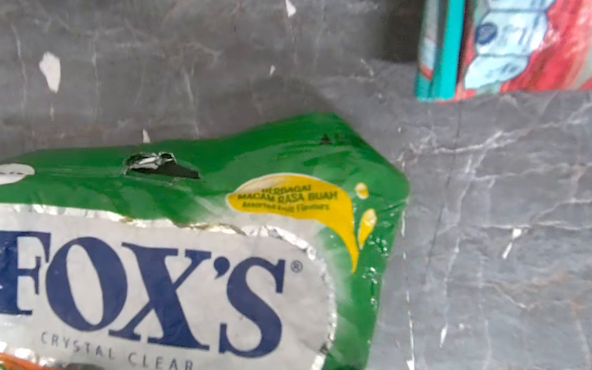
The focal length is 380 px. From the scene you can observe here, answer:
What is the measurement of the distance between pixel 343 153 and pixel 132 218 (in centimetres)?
4.8

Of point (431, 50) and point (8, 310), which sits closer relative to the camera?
point (8, 310)

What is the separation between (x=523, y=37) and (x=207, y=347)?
92 mm

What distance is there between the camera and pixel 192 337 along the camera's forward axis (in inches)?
2.93

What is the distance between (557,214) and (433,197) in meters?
0.033

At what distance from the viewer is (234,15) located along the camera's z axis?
0.108 metres

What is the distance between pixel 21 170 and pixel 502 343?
0.137 m

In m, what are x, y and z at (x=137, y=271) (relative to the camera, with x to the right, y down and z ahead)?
(-0.033, 0.017, 0.073)

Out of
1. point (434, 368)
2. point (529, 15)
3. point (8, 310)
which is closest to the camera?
point (8, 310)

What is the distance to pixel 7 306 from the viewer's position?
70 millimetres

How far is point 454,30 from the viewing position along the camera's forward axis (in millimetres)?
98

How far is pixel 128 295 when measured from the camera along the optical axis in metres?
0.073

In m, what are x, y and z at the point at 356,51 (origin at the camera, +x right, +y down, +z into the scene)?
(0.015, -0.035, 0.114)

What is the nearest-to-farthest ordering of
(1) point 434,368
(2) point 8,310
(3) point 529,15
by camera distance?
(2) point 8,310 < (3) point 529,15 < (1) point 434,368

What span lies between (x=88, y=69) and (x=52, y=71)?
1.1 cm

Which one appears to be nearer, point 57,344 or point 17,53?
point 57,344

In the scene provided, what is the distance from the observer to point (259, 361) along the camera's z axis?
0.077m

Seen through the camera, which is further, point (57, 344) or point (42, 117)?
point (42, 117)

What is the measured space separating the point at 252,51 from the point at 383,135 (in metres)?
0.043

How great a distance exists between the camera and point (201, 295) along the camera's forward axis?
0.075 metres

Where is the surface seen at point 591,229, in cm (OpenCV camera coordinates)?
(7.7, 1.2, 12.8)

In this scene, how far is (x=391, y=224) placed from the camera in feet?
0.300

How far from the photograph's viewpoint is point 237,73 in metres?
0.109
